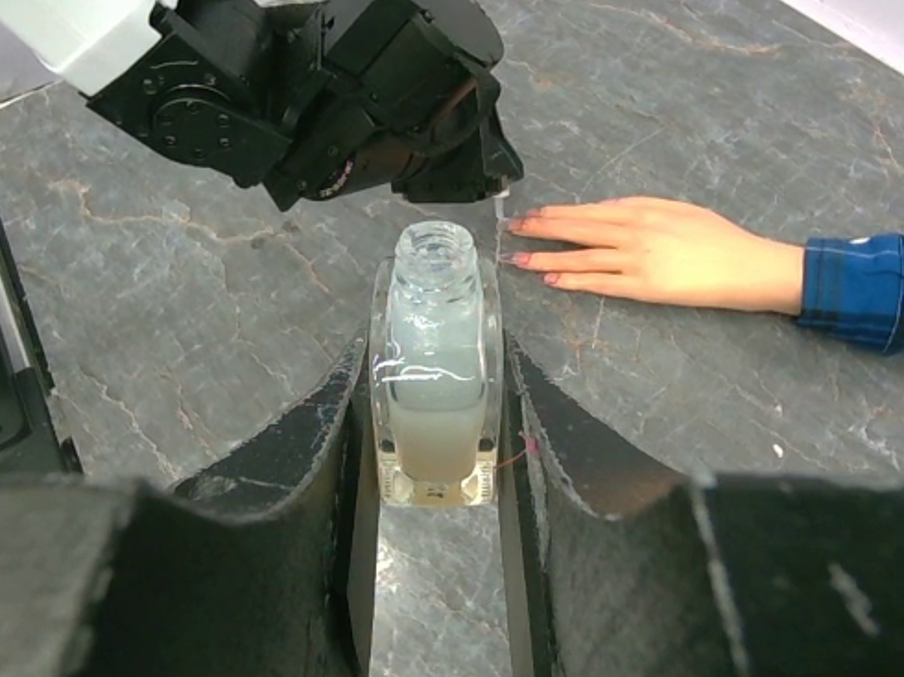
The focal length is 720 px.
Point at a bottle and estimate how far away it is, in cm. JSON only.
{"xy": [436, 340], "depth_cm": 11.1}
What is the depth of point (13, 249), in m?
0.534
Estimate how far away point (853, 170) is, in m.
0.553
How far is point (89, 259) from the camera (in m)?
0.525
